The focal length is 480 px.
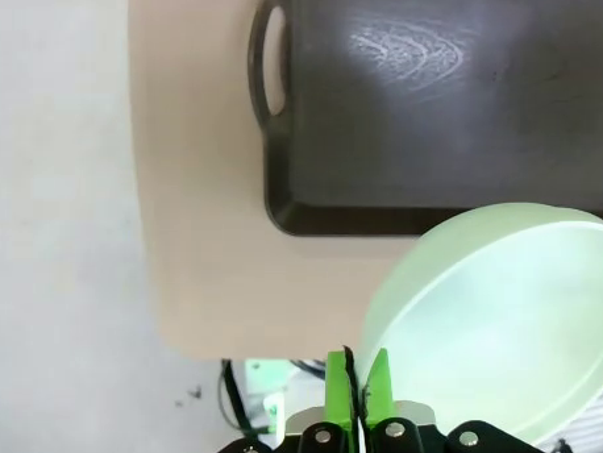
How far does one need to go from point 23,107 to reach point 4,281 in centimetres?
55.8

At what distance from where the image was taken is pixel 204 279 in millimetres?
445

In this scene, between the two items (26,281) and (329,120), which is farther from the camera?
(26,281)

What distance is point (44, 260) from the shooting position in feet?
4.156

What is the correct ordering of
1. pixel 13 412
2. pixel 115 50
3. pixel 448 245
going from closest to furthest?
1. pixel 448 245
2. pixel 115 50
3. pixel 13 412

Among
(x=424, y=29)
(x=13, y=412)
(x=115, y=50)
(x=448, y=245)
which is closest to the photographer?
(x=448, y=245)

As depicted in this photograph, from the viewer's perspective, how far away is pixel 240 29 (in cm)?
35.3

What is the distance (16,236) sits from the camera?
1225 millimetres

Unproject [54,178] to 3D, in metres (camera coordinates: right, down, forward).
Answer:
(-0.665, -0.124, 1.167)

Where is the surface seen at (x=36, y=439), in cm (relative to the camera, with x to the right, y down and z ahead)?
(-107.4, 86.3, 159.4)

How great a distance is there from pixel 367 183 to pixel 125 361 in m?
1.283

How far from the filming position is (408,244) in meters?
0.452

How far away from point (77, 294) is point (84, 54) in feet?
2.285

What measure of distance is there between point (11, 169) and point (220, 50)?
3.516ft

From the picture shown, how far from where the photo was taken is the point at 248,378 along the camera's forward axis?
632 millimetres

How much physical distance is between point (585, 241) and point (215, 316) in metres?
0.376

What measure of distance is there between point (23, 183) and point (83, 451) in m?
1.120

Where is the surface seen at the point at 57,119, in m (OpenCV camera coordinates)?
(-0.631, -0.270, 1.101)

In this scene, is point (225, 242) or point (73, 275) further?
point (73, 275)

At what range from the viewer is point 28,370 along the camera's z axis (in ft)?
4.724

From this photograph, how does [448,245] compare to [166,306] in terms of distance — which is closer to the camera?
[448,245]

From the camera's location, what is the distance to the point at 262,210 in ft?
1.380

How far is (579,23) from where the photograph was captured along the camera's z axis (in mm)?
381
